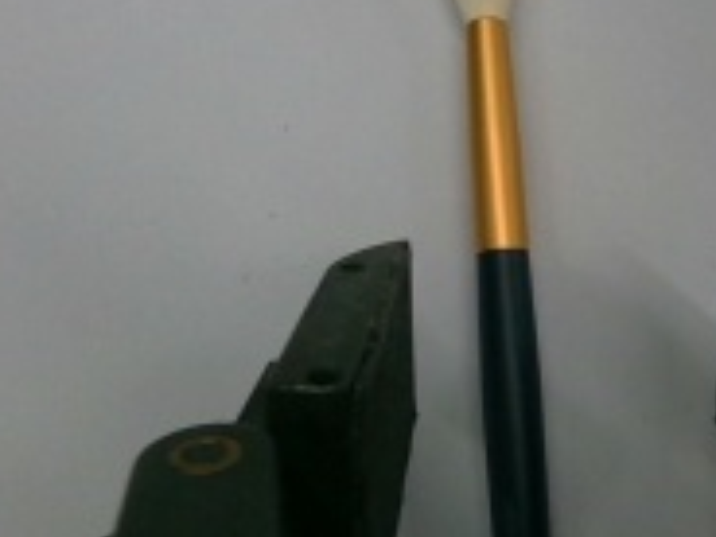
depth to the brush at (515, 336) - 0.109 m
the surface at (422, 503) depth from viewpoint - 0.111 m
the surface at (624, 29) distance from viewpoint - 0.122 m
